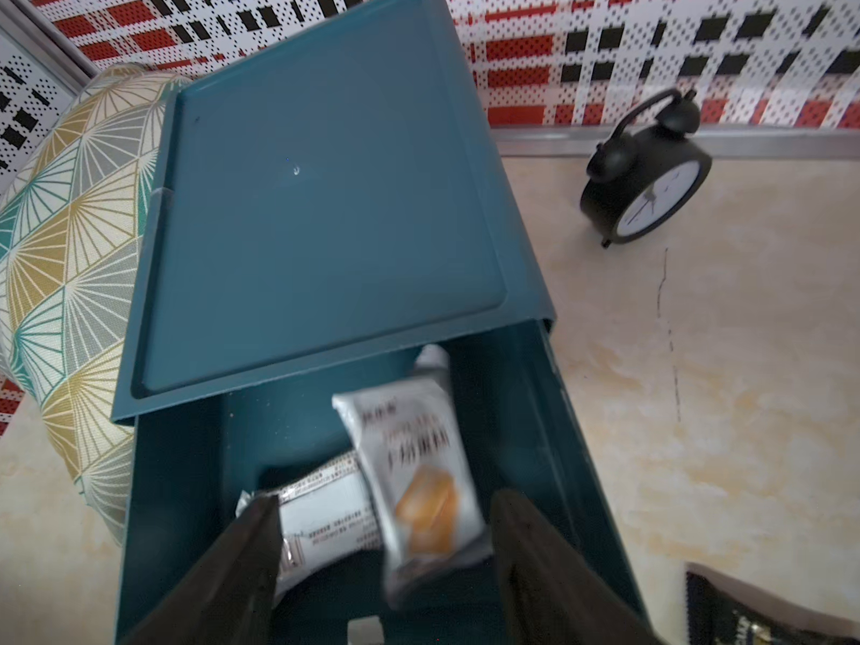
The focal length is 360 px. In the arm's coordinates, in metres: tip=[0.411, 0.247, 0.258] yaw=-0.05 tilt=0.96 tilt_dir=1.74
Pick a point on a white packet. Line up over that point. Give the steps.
White packet: at (398, 417)
Going straight down, the gripper lands at: (431, 519)
Gap right in the picture ≈ -0.013 m
Gap up in the picture ≈ 0.041 m
Picture right, in the arm's axes = (cos(yaw), sin(yaw)) = (cos(-0.05), sin(-0.05)) = (0.999, -0.050)
Picture up, in the arm's axes = (-sin(yaw), cos(yaw)) = (0.050, 0.999)
Move = gap right × picture right + gap up × picture up = -0.013 × (0.999, -0.050) + 0.041 × (0.050, 0.999) = (-0.011, 0.042) m
Target = tip + move = (0.411, 0.247) + (-0.011, 0.042) = (0.400, 0.289) m
Distance to move = √((-0.011)² + 0.042²) = 0.043 m
Lined up to begin with (within 0.02 m)? 0.043 ≥ 0.02, so no
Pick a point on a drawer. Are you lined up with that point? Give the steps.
Drawer: at (215, 446)
Going straight down, the gripper lands at: (431, 519)
Gap right in the picture ≈ -0.124 m
Gap up in the picture ≈ 0.033 m
Picture right, in the arm's axes = (cos(yaw), sin(yaw)) = (cos(-0.05), sin(-0.05)) = (0.999, -0.050)
Picture up, in the arm's axes = (-sin(yaw), cos(yaw)) = (0.050, 0.999)
Move = gap right × picture right + gap up × picture up = -0.124 × (0.999, -0.050) + 0.033 × (0.050, 0.999) = (-0.122, 0.039) m
Target = tip + move = (0.411, 0.247) + (-0.122, 0.039) = (0.289, 0.286) m
Distance to move = √((-0.122)² + 0.039²) = 0.128 m
Lined up (within 0.02 m)? 0.128 ≥ 0.02, so no
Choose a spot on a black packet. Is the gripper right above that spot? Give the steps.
Black packet: at (735, 614)
Going straight down, the gripper lands at: (431, 519)
Gap right in the picture ≈ 0.164 m
Gap up in the picture ≈ -0.049 m
Picture right, in the arm's axes = (cos(yaw), sin(yaw)) = (cos(-0.05), sin(-0.05)) = (0.999, -0.050)
Picture up, in the arm's axes = (-sin(yaw), cos(yaw)) = (0.050, 0.999)
Move = gap right × picture right + gap up × picture up = 0.164 × (0.999, -0.050) + (-0.049) × (0.050, 0.999) = (0.161, -0.057) m
Target = tip + move = (0.411, 0.247) + (0.161, -0.057) = (0.572, 0.190) m
Distance to move = √(0.161² + (-0.057)²) = 0.171 m
Lined up (within 0.02 m)? 0.171 ≥ 0.02, so no
